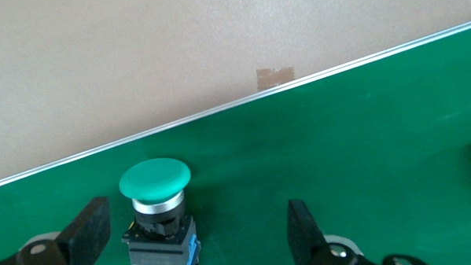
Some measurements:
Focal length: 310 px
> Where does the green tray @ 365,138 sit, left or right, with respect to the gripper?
right
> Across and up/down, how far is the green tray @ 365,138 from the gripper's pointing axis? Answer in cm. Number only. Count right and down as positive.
9.2, -3.5
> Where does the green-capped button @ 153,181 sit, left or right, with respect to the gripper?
left
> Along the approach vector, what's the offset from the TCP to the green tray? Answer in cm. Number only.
1.0
